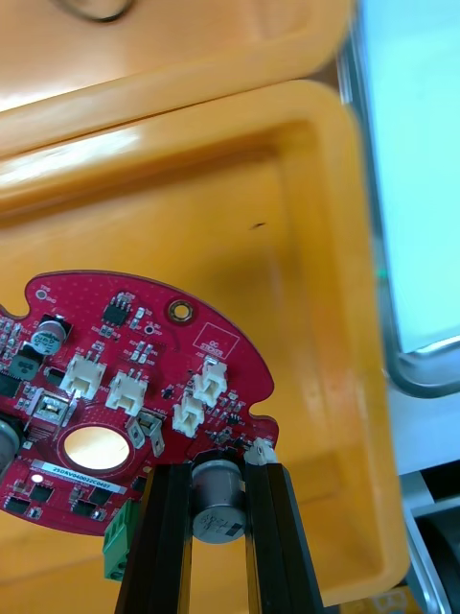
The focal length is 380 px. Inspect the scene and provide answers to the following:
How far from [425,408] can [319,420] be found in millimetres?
82

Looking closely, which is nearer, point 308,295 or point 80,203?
point 80,203

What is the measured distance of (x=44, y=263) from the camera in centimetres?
22.4

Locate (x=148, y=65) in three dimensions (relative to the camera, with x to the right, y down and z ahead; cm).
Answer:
(-3.8, -12.2, 19.7)

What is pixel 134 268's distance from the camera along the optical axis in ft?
0.753

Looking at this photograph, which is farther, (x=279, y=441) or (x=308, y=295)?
(x=279, y=441)

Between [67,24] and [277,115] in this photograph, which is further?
[67,24]

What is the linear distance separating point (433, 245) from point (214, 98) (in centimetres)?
17.4

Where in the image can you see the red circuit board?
(133, 385)

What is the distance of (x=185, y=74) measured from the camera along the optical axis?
0.142 m

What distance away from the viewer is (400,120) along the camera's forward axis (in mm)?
215

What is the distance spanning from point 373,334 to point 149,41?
188 millimetres

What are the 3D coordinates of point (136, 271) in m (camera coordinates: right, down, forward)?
(-0.051, -0.016, 0.230)

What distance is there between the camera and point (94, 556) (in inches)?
11.71

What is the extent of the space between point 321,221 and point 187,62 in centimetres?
8.8

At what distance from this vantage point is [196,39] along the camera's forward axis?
195mm

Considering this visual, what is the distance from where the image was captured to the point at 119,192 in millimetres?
215

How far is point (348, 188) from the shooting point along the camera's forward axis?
16.1cm
